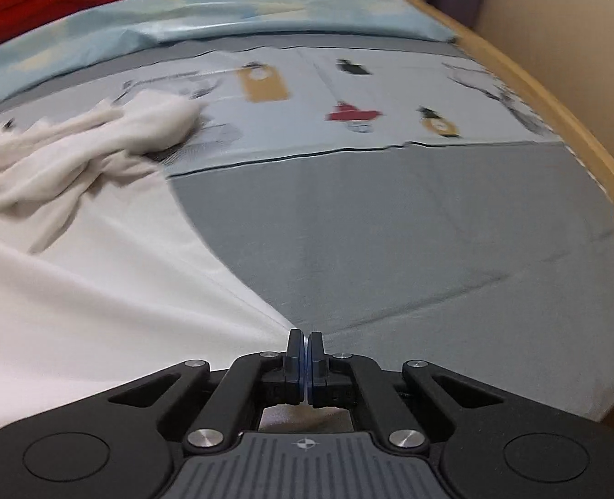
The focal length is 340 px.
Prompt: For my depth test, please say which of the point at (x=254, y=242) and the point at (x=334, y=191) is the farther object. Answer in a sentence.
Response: The point at (x=334, y=191) is more distant.

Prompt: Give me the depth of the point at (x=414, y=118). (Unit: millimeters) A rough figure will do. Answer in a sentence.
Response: It's 453 millimetres away.

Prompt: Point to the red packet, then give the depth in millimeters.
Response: I don't see the red packet anywhere in the frame.

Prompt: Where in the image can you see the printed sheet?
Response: (x=356, y=90)

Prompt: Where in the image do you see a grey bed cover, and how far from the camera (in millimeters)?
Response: (x=424, y=236), 319 millimetres

